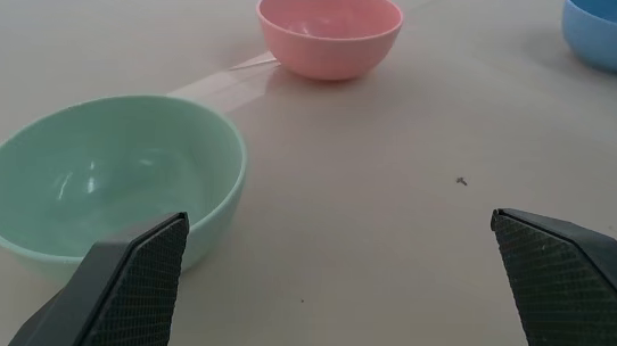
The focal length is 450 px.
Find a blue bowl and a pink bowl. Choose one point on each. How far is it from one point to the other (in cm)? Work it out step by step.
Blue bowl: pixel (602, 30), depth ≈ 42.0 cm
Pink bowl: pixel (342, 42), depth ≈ 36.1 cm
Gap in the image plane ≈ 25.5 cm
Depth gap = 42.0 - 36.1 = 5.9 cm
Total distance = √(gap in the image plane² + depth gap²) = √(25.5² + 5.9²) = 26.2 cm
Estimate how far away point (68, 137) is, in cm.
26.5
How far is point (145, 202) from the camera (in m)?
0.274
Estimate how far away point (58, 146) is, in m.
0.262
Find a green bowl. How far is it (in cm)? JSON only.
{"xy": [101, 166], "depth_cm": 27.8}
